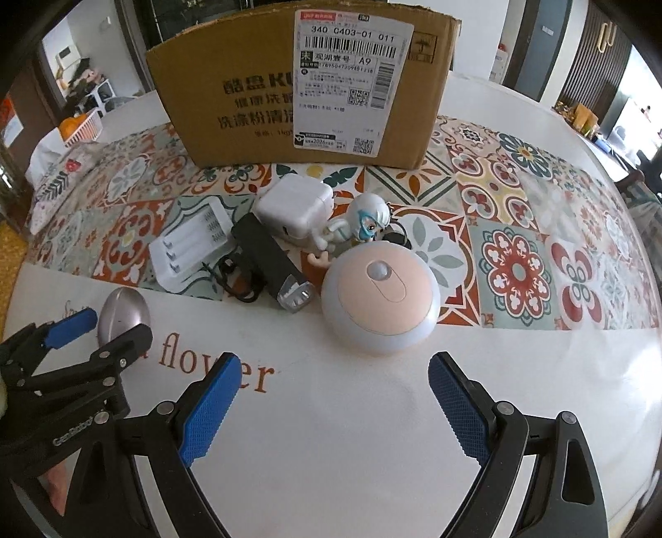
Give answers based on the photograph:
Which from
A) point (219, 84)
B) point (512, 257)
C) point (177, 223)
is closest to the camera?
point (219, 84)

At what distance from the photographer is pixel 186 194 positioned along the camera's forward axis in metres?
0.213

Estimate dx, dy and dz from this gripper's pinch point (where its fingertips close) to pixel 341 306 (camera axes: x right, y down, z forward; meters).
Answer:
(0.003, -0.025, 0.007)

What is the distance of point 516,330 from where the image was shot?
0.506 ft

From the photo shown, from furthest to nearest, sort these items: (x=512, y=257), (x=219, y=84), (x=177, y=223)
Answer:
(x=177, y=223)
(x=512, y=257)
(x=219, y=84)

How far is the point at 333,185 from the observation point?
21.1 centimetres

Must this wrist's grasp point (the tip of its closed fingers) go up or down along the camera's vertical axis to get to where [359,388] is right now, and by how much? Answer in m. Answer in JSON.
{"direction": "down", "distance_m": 0.026}

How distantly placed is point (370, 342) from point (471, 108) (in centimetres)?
40.7

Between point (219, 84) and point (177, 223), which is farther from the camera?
point (177, 223)

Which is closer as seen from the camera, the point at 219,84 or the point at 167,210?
the point at 219,84

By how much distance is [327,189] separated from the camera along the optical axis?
170 millimetres

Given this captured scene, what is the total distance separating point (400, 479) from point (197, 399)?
0.415ft

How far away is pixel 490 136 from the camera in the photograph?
258 millimetres

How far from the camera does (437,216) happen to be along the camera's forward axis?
0.196 metres

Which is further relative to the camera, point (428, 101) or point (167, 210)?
point (167, 210)

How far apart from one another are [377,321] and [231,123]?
19.9 centimetres

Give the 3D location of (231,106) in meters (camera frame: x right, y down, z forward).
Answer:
(-0.084, -0.146, 0.159)

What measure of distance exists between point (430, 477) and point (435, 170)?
0.258 m

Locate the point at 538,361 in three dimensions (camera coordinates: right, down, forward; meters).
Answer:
(0.156, 0.059, 0.143)

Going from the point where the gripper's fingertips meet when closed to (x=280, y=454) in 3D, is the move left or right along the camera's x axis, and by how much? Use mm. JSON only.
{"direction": "left", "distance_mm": 34}

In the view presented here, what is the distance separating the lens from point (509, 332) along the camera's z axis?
0.154m

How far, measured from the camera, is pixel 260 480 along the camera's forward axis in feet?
0.393

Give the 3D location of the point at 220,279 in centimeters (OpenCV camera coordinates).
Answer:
(-8.2, -0.4, 17.1)

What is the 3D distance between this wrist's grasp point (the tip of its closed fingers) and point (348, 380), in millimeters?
28

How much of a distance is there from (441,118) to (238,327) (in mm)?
347

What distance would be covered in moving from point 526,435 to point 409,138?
0.213 meters

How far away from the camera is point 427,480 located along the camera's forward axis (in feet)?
0.385
